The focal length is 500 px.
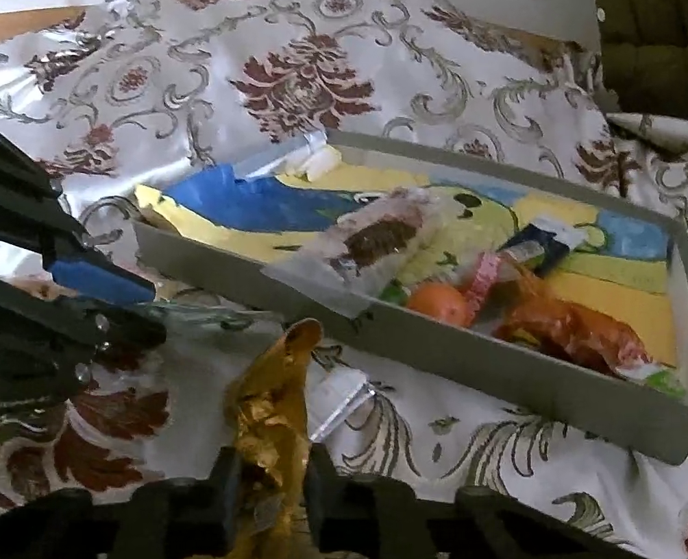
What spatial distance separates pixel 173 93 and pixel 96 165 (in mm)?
123

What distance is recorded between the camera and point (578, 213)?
15.65 inches

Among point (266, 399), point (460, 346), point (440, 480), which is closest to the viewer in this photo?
point (266, 399)

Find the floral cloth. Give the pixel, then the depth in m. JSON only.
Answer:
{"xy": [305, 73], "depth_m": 0.549}

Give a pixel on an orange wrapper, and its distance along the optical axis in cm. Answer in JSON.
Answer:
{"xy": [572, 332], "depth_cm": 22.1}

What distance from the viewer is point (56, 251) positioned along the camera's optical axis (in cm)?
17.2

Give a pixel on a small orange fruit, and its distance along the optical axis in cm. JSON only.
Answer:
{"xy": [440, 302], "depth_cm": 24.6}

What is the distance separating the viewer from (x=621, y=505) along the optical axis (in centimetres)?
17.0

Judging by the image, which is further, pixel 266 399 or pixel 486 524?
pixel 266 399

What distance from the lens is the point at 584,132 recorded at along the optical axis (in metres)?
0.534

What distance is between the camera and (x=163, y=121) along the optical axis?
499 millimetres

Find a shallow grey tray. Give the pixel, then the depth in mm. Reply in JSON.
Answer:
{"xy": [470, 372], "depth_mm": 227}

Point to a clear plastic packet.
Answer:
(344, 405)

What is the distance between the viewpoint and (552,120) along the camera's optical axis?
1.745 ft

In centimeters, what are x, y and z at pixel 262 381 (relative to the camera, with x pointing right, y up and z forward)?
(-2.5, -3.1, 15.1)

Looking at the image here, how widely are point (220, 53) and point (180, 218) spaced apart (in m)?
0.326

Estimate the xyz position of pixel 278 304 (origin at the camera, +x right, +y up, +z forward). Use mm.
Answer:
(-36, -14, 279)

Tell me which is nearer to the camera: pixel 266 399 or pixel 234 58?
pixel 266 399

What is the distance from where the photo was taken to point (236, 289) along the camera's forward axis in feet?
0.954

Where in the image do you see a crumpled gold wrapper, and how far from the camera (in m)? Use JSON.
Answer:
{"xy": [271, 409], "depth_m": 0.144}

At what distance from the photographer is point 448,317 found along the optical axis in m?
0.241

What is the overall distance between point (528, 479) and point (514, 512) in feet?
0.388

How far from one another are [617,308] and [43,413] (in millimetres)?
333
